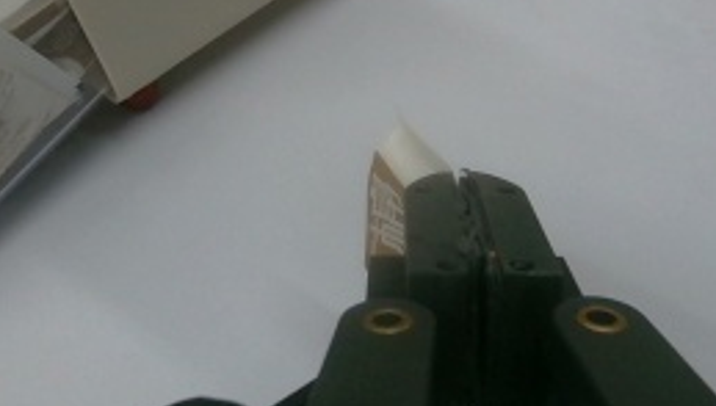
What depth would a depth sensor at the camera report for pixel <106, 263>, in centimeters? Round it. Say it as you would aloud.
Twenty centimetres
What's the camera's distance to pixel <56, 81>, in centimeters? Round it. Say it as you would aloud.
Twenty-one centimetres
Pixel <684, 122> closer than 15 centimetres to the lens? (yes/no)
No
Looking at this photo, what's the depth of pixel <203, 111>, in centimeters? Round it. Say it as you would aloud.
Twenty-five centimetres
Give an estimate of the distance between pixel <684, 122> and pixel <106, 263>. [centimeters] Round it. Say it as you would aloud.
Twenty-one centimetres
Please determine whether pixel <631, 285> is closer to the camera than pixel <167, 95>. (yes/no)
Yes
